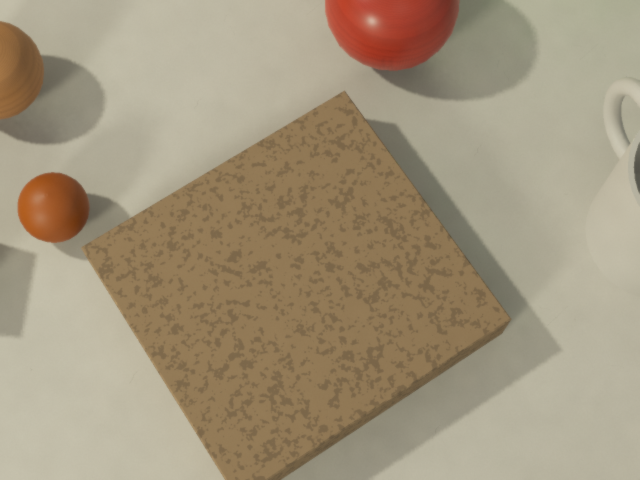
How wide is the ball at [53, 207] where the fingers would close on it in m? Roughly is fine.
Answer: approximately 0.04 m
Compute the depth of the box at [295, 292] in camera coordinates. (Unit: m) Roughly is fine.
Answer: approximately 0.63 m
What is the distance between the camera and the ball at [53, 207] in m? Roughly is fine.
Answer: approximately 0.64 m
